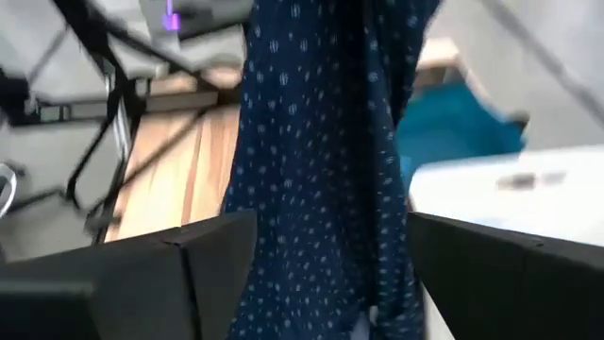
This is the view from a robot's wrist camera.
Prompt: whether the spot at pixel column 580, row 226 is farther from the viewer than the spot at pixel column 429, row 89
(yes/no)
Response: No

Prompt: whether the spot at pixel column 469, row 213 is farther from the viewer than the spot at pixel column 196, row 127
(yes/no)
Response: No

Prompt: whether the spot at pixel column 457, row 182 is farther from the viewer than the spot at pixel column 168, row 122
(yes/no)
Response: No

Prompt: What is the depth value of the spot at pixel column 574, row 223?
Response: 40.5 centimeters

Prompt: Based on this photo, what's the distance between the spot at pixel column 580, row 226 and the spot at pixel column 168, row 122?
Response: 76.0 centimeters

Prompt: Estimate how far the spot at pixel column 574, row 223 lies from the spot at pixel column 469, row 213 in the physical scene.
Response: 16.5 centimeters

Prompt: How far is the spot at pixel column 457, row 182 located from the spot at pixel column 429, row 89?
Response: 41.4 centimeters

